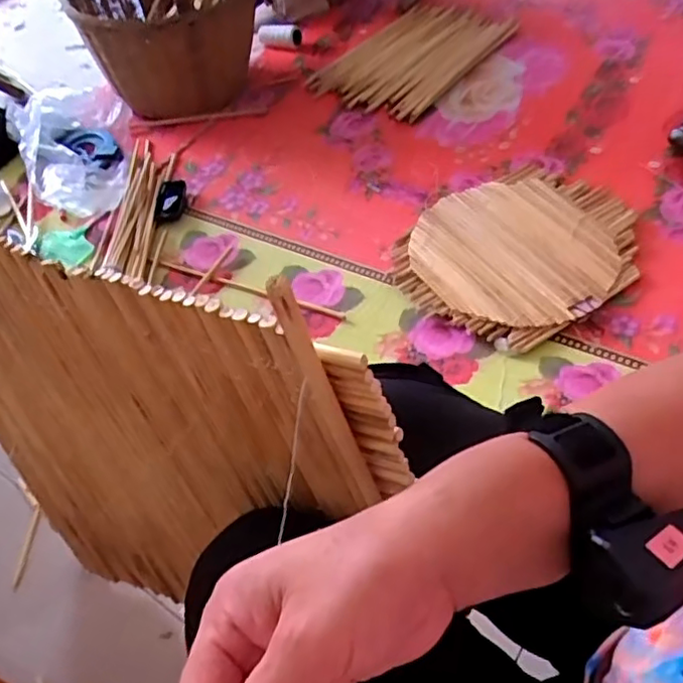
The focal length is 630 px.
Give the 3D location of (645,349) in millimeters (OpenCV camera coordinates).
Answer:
(435, 11, 902)

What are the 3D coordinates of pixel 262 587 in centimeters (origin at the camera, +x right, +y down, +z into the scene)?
(-2.9, 9.0, 23.1)

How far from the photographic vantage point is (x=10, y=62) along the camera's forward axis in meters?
1.715

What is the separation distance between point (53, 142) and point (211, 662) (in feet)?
4.072

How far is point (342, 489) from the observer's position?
390 millimetres

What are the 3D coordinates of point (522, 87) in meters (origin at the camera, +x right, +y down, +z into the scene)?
(0.353, -0.497, 1.231)

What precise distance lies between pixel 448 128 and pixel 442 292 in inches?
16.05

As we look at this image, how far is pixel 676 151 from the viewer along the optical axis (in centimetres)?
110.8

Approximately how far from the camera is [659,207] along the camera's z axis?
3.507 feet

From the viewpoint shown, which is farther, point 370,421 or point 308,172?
point 308,172

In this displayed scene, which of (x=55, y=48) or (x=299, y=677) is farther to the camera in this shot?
(x=55, y=48)

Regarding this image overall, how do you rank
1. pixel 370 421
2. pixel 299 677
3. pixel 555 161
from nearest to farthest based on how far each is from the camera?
pixel 299 677 < pixel 370 421 < pixel 555 161

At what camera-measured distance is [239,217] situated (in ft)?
3.754

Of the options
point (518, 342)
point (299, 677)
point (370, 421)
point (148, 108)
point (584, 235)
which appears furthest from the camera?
point (148, 108)

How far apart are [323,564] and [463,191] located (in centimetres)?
95.1

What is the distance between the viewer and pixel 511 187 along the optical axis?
106.8 cm

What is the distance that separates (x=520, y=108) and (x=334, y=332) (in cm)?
58.9

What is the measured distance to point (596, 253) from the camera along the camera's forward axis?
981 millimetres

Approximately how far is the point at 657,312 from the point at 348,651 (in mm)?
878

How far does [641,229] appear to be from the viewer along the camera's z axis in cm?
103.0

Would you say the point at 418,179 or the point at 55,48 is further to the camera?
the point at 55,48

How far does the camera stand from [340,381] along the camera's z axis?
1.031ft

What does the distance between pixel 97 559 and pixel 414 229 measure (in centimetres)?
66.8
